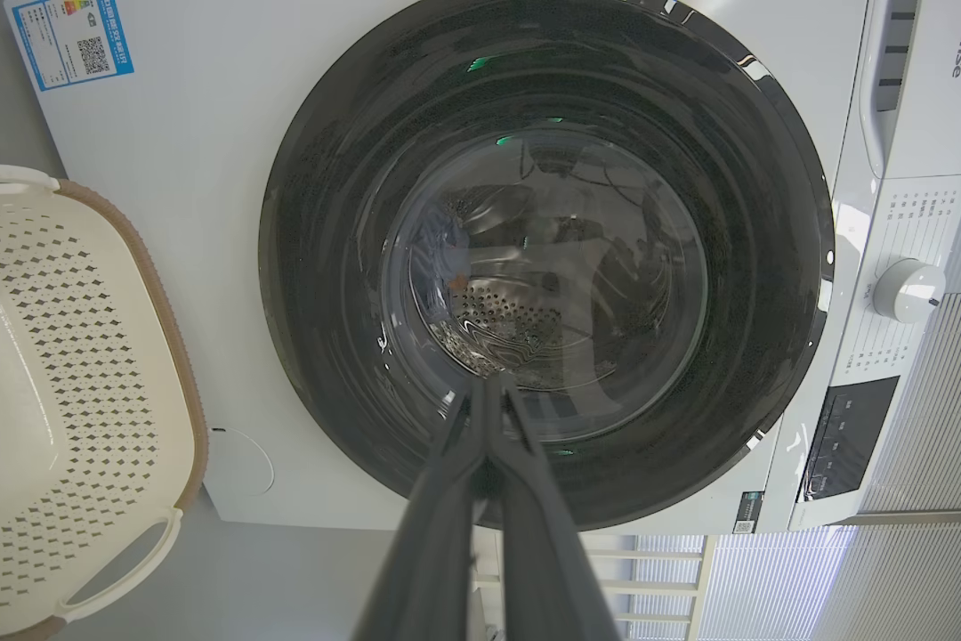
### Tell me how wide the knob is. Measure in mm. Leave out the unit.
47

### Give me the range from the camera to the knob. Measure in mm. Leave out the unit.
343

### Find the real distance, not the image one, between the door and the knob. Measure in mm. Leave out the unit.
469

